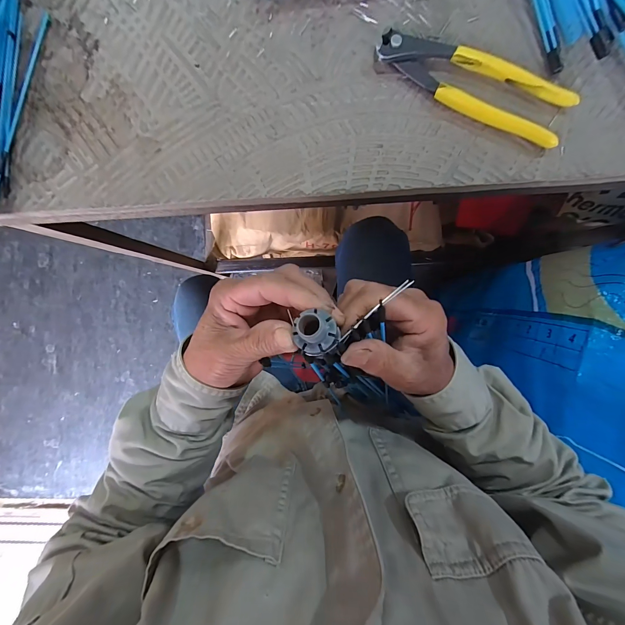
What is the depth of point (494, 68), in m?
0.252
